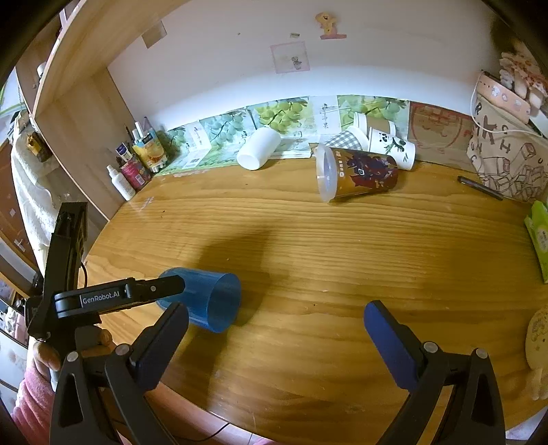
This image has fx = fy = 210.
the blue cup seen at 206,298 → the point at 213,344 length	81mm.
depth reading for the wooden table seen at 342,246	269mm.
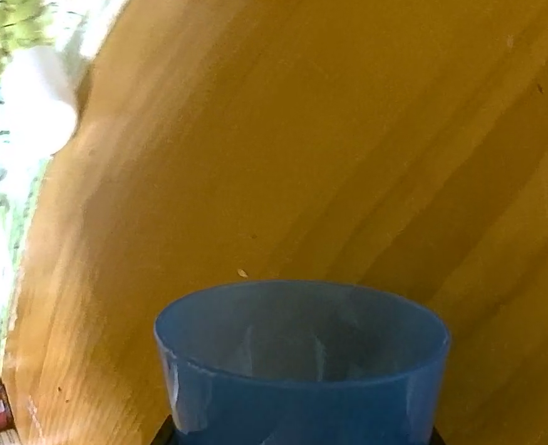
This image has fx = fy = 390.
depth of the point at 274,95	170mm.
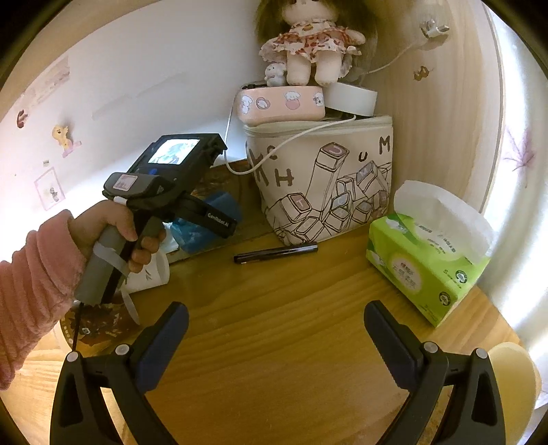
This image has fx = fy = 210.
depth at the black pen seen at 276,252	285mm.
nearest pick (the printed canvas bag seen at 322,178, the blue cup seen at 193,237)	The printed canvas bag.
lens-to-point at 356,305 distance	214mm.
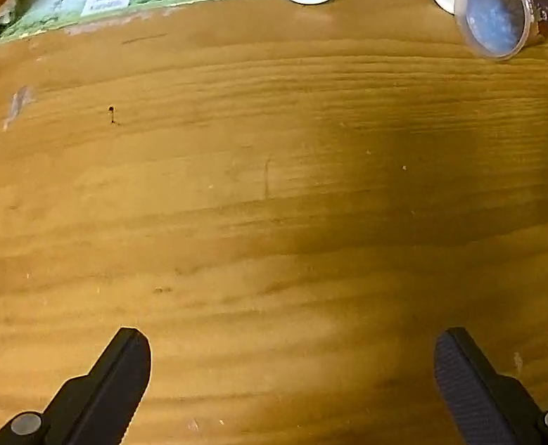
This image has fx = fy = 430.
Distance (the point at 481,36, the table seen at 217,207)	299mm.
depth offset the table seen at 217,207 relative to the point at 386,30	-85mm.
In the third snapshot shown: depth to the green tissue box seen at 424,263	163mm.
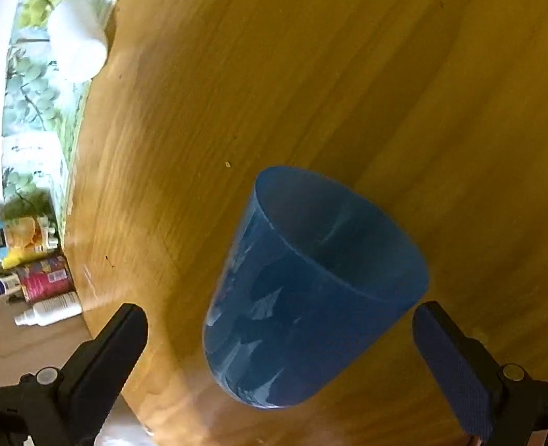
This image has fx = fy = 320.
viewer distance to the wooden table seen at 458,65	100mm.
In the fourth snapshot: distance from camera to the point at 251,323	260mm.
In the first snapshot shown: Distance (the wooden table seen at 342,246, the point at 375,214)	75mm.
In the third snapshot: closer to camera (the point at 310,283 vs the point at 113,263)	The point at 113,263.
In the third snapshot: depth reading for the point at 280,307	229mm.
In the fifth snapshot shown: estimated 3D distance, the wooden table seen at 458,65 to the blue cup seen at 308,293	103mm.
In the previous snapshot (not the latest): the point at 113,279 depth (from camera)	276mm.
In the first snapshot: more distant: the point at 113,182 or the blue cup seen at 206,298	The point at 113,182.
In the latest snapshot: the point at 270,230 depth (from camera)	94mm.
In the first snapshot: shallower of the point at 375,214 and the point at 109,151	The point at 375,214.
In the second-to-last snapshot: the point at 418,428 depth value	226mm.
